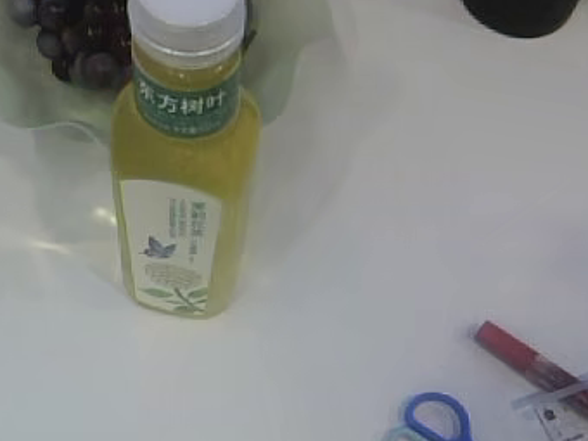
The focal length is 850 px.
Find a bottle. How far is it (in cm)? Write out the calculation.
Location: (185, 127)
Opposite edges: (112, 121), (256, 140)
Size in the image = √((256 − 112)² + (140 − 121)²) = 145 px
Physical size ≈ 5.9 cm
Distance from the camera = focal length × physical size ÷ size in the image = 850 × 5.9 ÷ 145 = 34.6 cm
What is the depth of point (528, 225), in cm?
50.5
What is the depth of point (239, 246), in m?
0.41
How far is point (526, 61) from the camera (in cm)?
55.6
